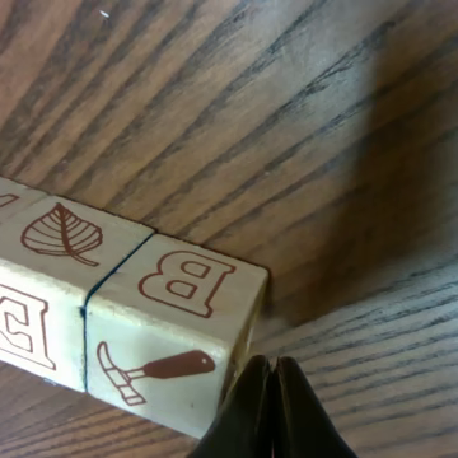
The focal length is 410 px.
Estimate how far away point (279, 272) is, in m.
0.103
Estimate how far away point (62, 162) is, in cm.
10.4
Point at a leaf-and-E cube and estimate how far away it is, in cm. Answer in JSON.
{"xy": [36, 262], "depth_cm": 8.2}
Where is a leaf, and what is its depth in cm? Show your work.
Pixel: (59, 235)
Endpoints: (30, 224), (101, 241)
Apparent size = √((101 - 30)² + (241 - 224)²) = 73 px
Actual size ≈ 1.7 cm
Depth = focal length × actual size / apparent size = 410 × 1.7 / 73 = 9.5 cm
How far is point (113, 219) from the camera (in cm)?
10.5
